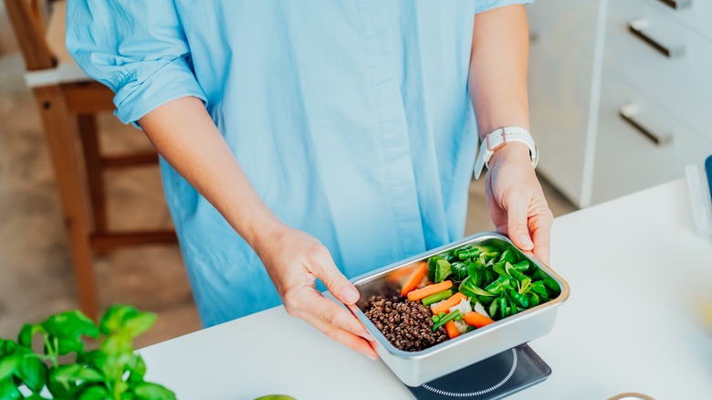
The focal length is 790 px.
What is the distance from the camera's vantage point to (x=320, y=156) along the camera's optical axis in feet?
3.51

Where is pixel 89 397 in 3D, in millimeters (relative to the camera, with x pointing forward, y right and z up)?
(552, -186, -138)

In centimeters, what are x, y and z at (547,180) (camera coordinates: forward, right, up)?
(251, 61, 6)

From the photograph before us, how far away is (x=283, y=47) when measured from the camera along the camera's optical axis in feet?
3.29

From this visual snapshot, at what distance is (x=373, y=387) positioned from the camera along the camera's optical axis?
895 millimetres

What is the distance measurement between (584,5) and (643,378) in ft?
4.46

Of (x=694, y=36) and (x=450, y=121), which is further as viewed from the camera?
(x=694, y=36)

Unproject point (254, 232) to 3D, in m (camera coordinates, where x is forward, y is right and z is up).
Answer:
(0.95, -0.12, -0.04)

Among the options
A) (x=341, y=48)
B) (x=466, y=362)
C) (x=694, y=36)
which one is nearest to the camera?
(x=466, y=362)

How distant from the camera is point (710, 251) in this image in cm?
104

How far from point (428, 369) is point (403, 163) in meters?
0.38

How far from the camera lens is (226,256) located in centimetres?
118

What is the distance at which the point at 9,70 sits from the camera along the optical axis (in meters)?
3.30

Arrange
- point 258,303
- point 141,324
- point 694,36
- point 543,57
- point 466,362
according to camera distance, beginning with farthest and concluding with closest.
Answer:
point 543,57 > point 694,36 > point 258,303 > point 466,362 > point 141,324

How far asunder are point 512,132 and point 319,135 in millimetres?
258

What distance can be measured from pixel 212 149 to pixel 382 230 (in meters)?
0.30

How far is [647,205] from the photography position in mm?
1120

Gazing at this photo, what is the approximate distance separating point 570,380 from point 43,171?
2326 mm

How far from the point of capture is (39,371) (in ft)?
1.88

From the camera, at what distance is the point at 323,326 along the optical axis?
0.86m

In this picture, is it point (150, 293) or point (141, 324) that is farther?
point (150, 293)

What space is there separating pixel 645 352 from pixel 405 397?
0.28m
